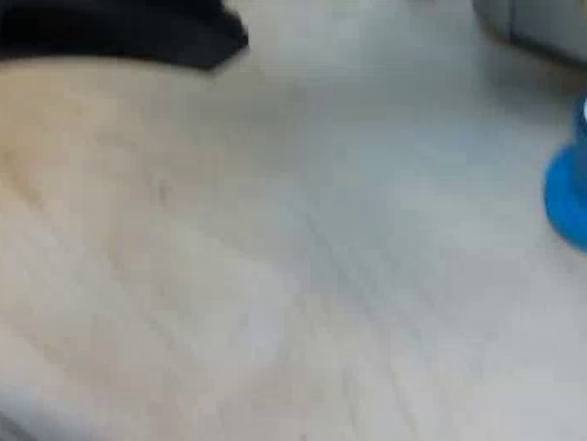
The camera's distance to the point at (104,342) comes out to 422 mm.
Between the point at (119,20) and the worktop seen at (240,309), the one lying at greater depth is the worktop seen at (240,309).
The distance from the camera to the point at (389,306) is 395 mm.
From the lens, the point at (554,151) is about 401 mm away.
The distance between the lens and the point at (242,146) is 441 mm.
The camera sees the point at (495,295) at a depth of 385 mm.
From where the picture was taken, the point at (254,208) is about 428 mm away.
